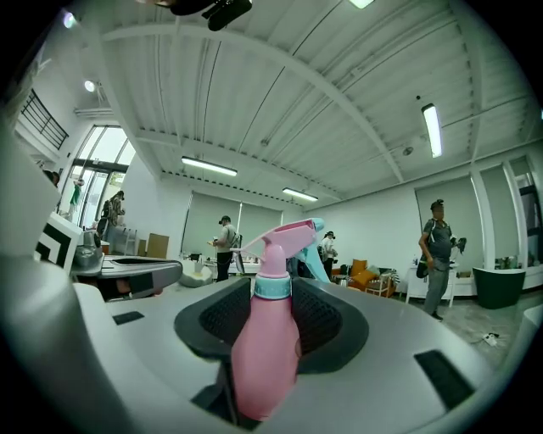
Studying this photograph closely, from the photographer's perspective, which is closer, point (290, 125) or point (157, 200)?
point (290, 125)

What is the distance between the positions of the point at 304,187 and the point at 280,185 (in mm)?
769

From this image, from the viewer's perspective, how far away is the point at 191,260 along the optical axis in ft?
11.024

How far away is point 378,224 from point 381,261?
1.010 metres

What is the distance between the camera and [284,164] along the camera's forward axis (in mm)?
2794

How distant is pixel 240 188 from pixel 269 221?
1.684 metres

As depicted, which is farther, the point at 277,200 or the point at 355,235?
the point at 277,200

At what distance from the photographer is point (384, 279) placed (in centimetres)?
186.1

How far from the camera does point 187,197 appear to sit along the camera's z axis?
3652mm

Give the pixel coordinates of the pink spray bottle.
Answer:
(264,347)

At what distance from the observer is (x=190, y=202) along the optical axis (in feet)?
12.245

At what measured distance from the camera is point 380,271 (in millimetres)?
2553

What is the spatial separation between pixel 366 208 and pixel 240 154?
3700 millimetres

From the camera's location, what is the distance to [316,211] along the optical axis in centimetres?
504.2

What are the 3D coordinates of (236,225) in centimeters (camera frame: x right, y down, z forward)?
(-123.6, 31.9, 440.3)

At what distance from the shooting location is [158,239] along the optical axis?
9.607 ft

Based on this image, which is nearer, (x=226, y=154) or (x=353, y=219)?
(x=226, y=154)

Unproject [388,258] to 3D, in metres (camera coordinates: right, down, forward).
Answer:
(2.996, 1.106, 2.528)
